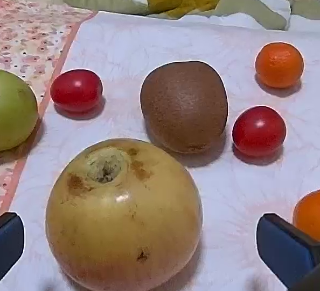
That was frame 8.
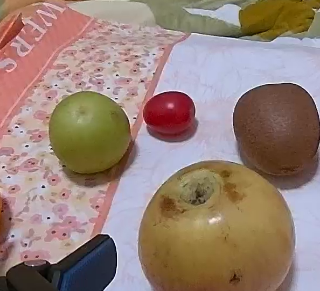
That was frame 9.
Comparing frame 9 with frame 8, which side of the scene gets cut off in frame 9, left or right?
right
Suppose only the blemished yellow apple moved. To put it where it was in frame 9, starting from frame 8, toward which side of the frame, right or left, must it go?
right
